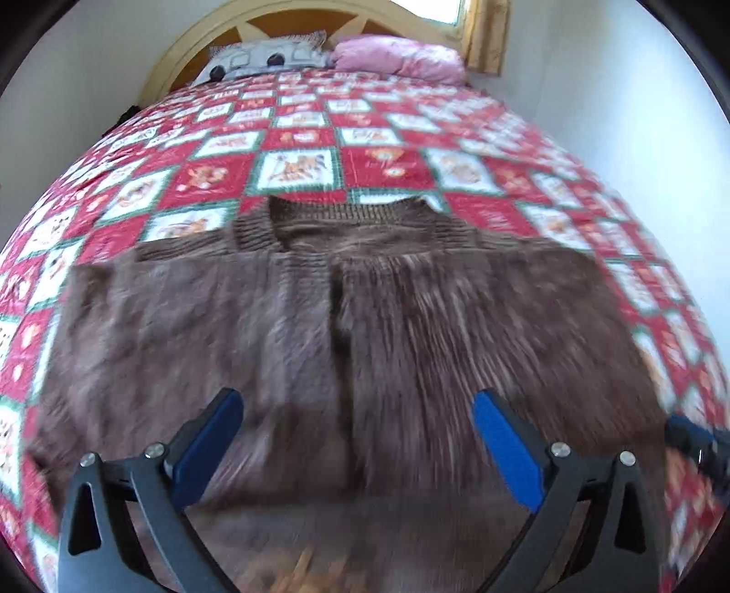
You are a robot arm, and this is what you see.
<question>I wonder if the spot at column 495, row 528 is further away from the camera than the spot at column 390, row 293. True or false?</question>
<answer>False</answer>
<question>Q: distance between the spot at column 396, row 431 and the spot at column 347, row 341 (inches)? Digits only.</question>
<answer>2.0</answer>
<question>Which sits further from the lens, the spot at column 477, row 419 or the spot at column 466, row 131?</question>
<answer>spot at column 466, row 131</answer>
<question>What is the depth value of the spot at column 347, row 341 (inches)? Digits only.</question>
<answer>5.4</answer>
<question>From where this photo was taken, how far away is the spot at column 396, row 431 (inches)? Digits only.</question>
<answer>4.5</answer>
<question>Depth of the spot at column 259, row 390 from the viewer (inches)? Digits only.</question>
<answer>4.7</answer>
